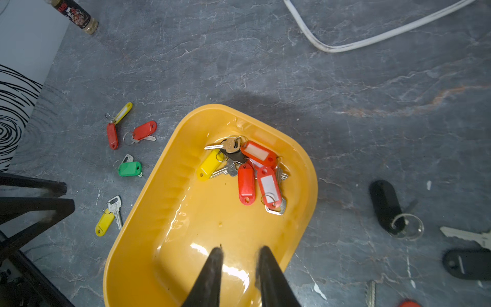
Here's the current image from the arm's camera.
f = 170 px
Q1. Does the hand's line of travel pass the yellow-tagged key located at column 213, row 160 at a distance of 2 centimeters or less?
A: No
B: Yes
A1. A

Q2. Could you tell me how far to the left or right the green-tagged key located at column 130, row 168 is from the fingers?
A: 19 centimeters left
B: 19 centimeters right
A2. A

Q3. How far ahead of the fingertips, along the approach axis, is the green-tagged key located at column 130, row 168?
A: 11 centimeters
B: 18 centimeters
A3. B

